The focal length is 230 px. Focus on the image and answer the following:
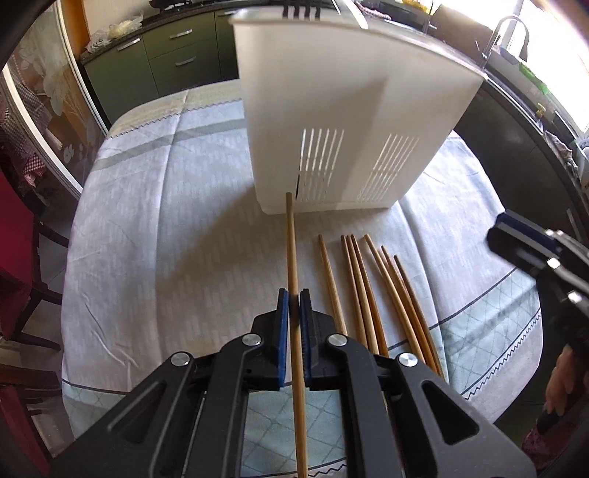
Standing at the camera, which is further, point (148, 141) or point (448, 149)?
point (448, 149)

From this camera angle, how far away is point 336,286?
0.17m

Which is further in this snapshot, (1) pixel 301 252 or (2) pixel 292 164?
(1) pixel 301 252

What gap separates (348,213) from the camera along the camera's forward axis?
0.20 metres

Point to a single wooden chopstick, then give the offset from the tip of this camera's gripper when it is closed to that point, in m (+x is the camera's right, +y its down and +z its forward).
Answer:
[292,250], offset (0.000, -0.029, 0.004)

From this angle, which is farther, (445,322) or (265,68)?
(445,322)

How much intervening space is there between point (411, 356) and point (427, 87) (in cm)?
12.4

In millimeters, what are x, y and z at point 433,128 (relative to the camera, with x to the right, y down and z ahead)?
(89, -71, 109)

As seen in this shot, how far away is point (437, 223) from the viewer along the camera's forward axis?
20.6cm

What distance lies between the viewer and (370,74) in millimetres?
78

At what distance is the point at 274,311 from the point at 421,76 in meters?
0.14

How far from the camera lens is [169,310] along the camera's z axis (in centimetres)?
15.7

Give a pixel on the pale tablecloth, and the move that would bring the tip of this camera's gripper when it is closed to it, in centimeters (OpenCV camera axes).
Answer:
[166,221], offset (-11.9, -5.4, 6.0)

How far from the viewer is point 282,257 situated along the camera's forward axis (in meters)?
0.18

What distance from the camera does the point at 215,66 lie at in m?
1.17

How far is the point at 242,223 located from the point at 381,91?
0.489 ft

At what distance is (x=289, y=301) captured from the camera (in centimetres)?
11.3

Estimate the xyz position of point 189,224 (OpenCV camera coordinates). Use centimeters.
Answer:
(-9.3, -1.5, 19.0)

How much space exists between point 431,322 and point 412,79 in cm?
18.6

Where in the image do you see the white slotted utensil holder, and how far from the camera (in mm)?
(350,110), 100 mm
